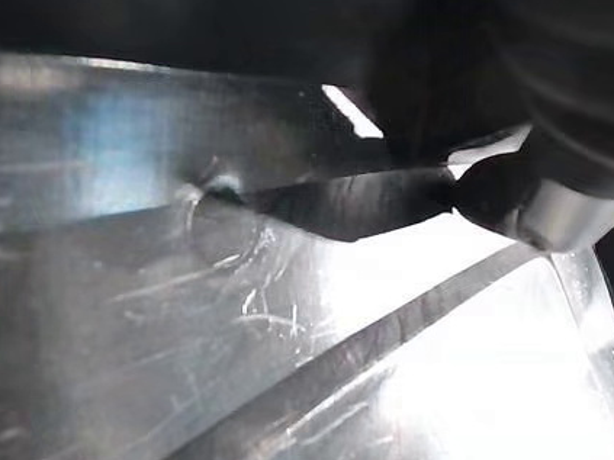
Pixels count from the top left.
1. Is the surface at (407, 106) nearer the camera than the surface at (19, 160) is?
No.
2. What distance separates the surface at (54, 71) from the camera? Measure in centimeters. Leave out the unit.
6.3
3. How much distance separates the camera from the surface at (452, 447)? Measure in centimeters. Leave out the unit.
10.1
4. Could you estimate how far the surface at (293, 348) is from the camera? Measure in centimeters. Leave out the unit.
8.0
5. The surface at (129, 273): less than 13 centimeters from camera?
Yes.
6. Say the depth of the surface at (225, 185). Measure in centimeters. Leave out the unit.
7.8
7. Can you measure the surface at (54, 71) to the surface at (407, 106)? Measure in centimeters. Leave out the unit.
6.6
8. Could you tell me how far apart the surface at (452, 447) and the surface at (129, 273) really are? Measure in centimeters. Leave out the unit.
8.1
